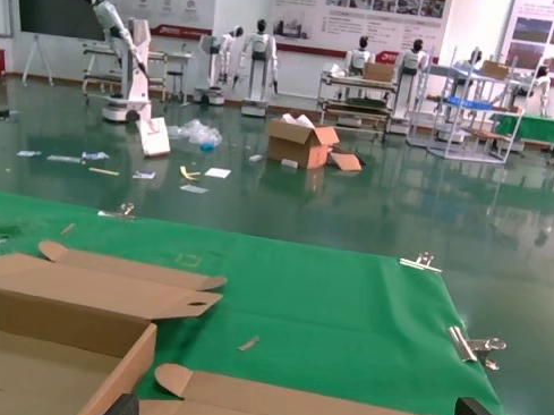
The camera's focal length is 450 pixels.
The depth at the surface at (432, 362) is 56 cm.
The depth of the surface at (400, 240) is 312 cm.
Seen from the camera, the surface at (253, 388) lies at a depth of 47 cm.
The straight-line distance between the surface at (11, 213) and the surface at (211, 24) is 712 cm.
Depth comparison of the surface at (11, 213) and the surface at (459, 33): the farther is the surface at (459, 33).
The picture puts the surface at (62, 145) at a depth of 430 cm.
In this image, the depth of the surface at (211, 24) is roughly 727 cm.
